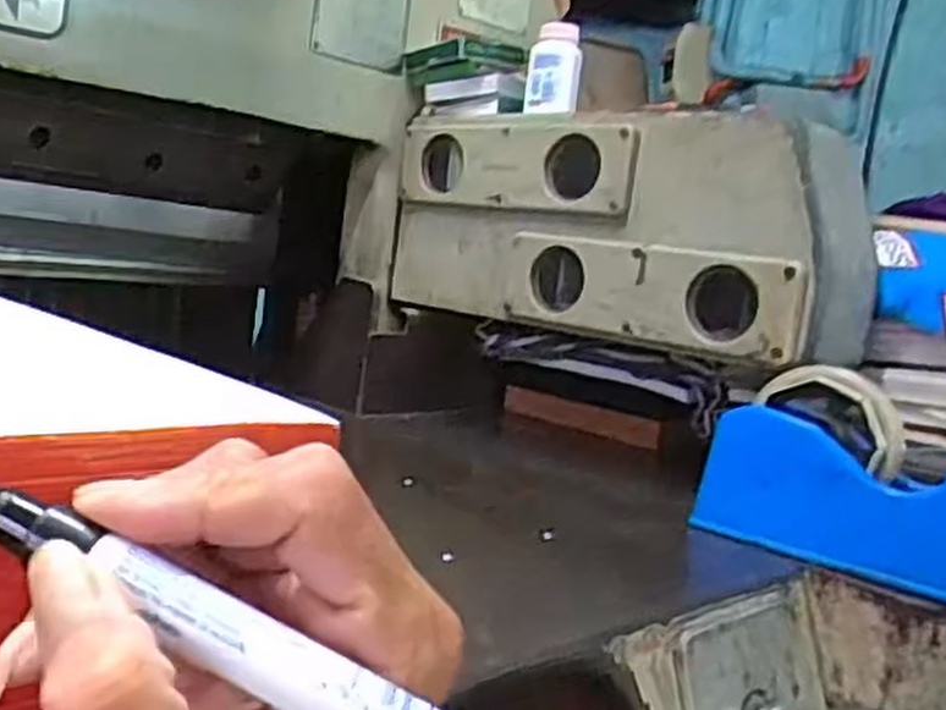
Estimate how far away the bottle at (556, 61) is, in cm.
82.6
